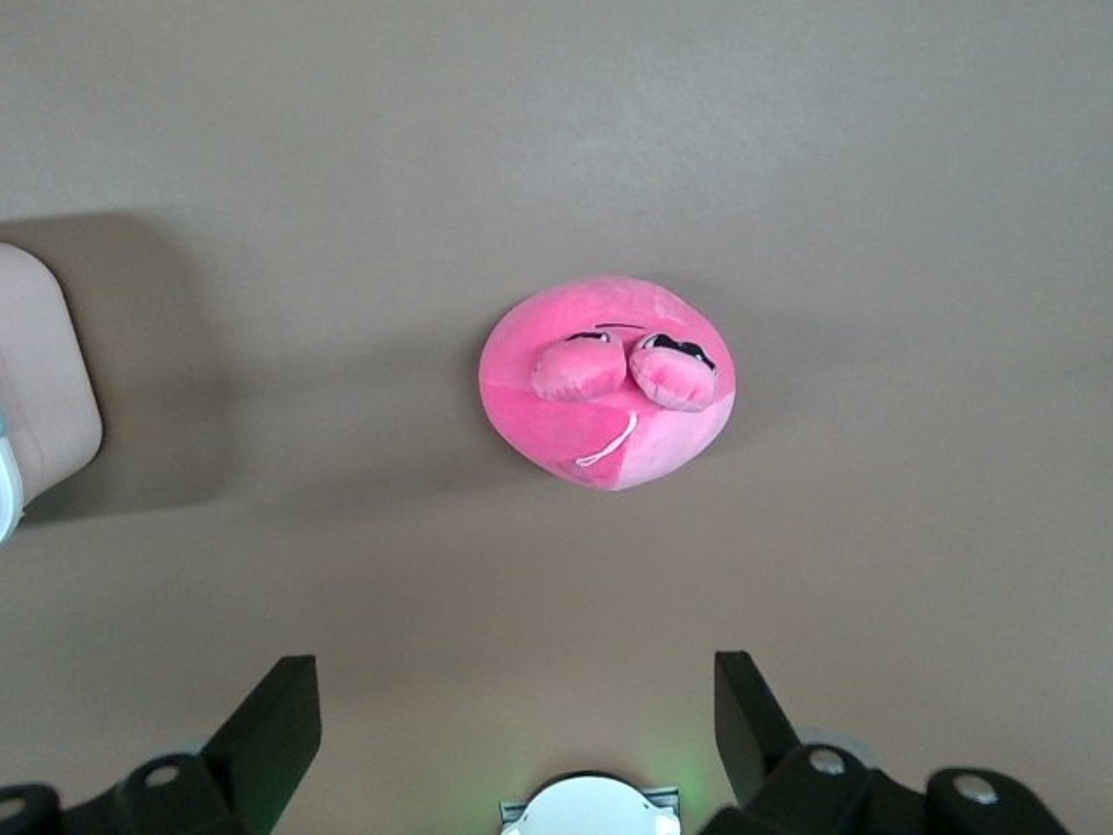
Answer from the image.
Question: Looking at the toy at 604,378, how wide is it?
Answer: 15.9 cm.

Question: depth from camera for the toy at 604,378
Answer: 38.1 cm.

